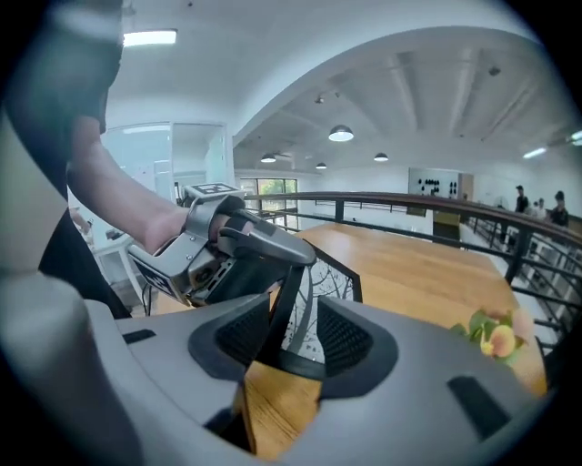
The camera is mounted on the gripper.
<question>Where along the depth axis is pixel (377, 217), counting from the camera?
A: 12.6 metres
B: 20.0 metres
C: 5.0 metres
D: 7.9 metres</question>
<answer>C</answer>
<question>Kindly provide the distance between pixel (285, 113) and pixel (356, 317).
A: 12.2 metres
B: 4.4 metres
C: 6.2 metres
D: 8.7 metres</question>
<answer>B</answer>
<question>Pixel (382, 177) is how far from the camera?
A: 17.1 metres
B: 8.9 metres
C: 4.6 metres</question>
<answer>C</answer>
<question>From where this photo was taken, how far away is pixel (411, 158)?
A: 1.7 metres
B: 3.6 metres
C: 0.8 metres</question>
<answer>B</answer>
<question>What's the range from the camera to pixel (285, 113)?
A: 9.7 metres
B: 3.0 metres
C: 6.6 metres
D: 4.5 metres</question>
<answer>B</answer>
<question>I'm trying to tell which is farther from the camera, pixel (356, 317) or pixel (206, 243).
A: pixel (356, 317)
B: pixel (206, 243)</question>
<answer>B</answer>
<question>Depth estimate for pixel (399, 208), please.
A: 38.1 metres
B: 9.1 metres
C: 4.5 metres
D: 18.6 metres</question>
<answer>C</answer>
<question>What is the distance between pixel (377, 217) and pixel (399, 208), measured point to point?
A: 0.9 metres
B: 0.6 metres
C: 0.3 metres
D: 0.2 metres</question>
<answer>A</answer>
